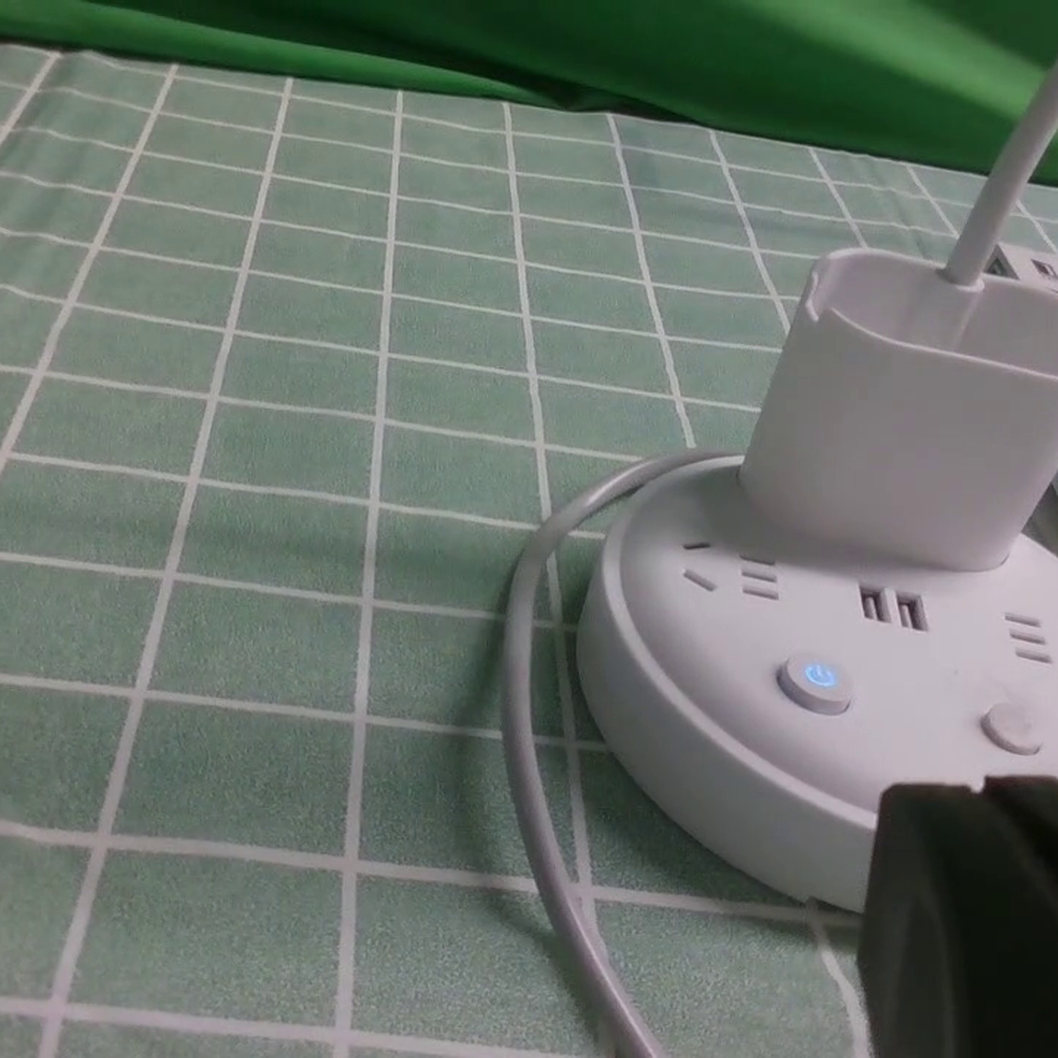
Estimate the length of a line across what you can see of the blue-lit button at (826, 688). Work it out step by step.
Physical size ≈ 1.5 cm
Edges: (783, 667), (850, 700)
Size in the image = √((850 - 783)² + (700 - 667)²) = 75 px
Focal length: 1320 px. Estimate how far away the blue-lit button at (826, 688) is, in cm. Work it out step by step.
Depth = focal length × physical size / size in the image = 1320 × 1.5 / 75 = 26.4 cm
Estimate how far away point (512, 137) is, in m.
0.610
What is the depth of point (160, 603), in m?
0.326
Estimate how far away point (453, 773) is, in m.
0.297
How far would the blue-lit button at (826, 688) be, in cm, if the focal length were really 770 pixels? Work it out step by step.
Depth = focal length × physical size / size in the image = 770 × 1.5 / 75 = 15.4 cm
